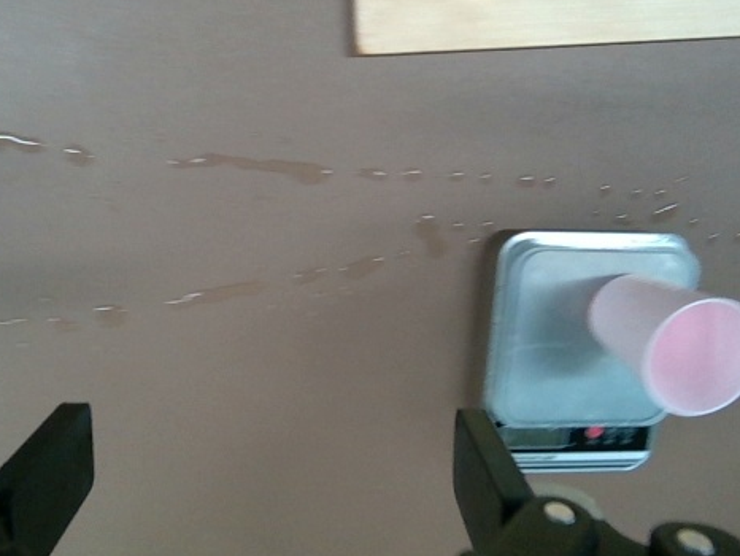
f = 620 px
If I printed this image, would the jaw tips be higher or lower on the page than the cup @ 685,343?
lower
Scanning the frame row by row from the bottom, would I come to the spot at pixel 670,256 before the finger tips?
no
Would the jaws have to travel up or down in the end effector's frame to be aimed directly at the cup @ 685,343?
down
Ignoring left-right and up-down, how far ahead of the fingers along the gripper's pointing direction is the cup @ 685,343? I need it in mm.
202 mm
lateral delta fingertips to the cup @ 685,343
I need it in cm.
right by 23.5 cm
